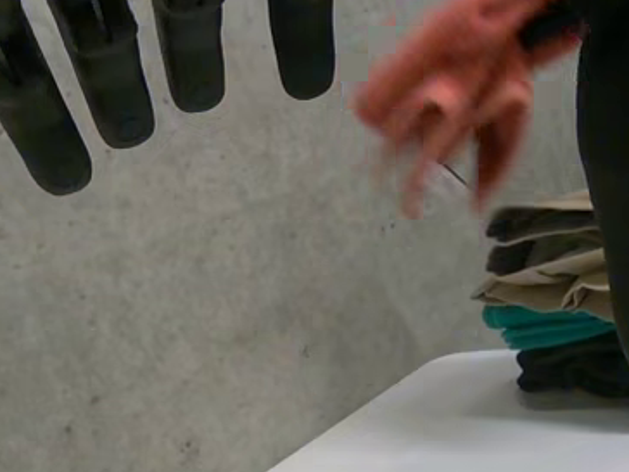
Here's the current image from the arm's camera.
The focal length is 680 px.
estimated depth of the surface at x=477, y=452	24.8 inches.
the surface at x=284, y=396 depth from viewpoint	32.4 inches.
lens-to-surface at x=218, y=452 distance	29.6 inches.
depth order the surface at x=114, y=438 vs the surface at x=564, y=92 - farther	The surface at x=564, y=92.
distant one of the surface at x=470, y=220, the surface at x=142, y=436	The surface at x=470, y=220.
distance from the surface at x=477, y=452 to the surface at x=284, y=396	10.8 inches.
